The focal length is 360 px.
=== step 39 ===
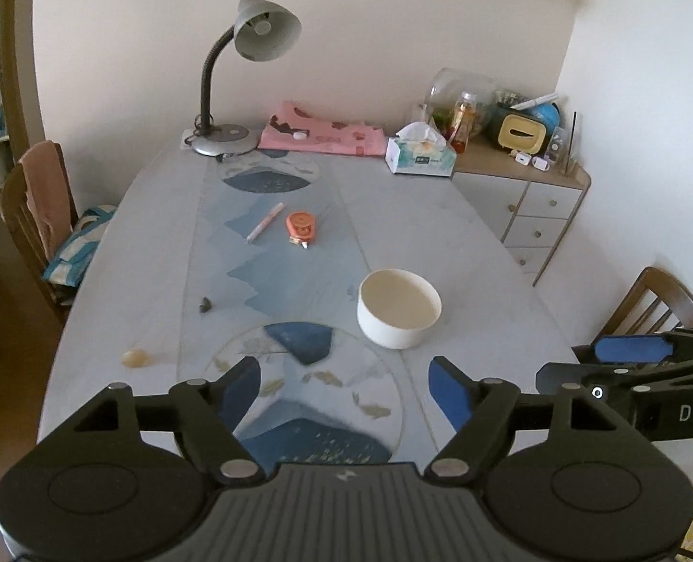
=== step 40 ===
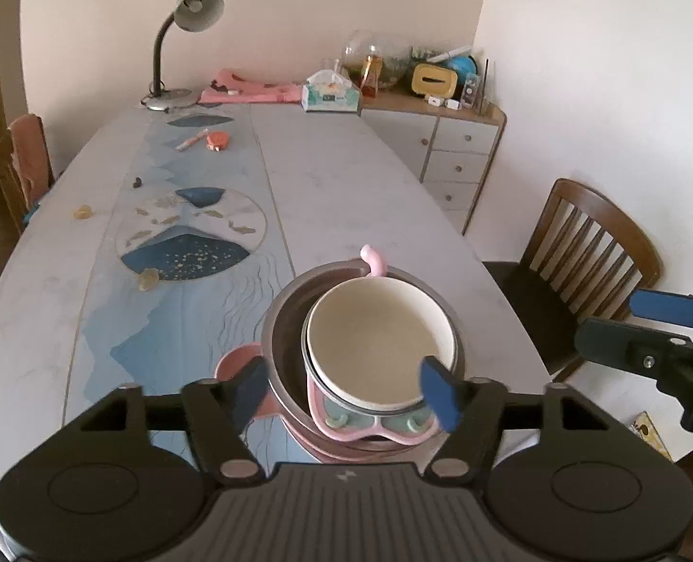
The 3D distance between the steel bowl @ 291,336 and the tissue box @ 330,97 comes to 35.4 inches.
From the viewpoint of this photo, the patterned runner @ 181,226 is 20.6 inches away.
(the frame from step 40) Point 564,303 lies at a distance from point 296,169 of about 36.6 inches.
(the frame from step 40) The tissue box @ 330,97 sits 38.5 inches from the camera.
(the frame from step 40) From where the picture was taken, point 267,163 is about 28.2 inches away.
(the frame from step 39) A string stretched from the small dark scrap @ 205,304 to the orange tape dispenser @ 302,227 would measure 9.2 inches.
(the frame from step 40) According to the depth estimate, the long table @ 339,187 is 26.6 inches from the camera.
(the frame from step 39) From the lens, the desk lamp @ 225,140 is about 33.4 inches away.
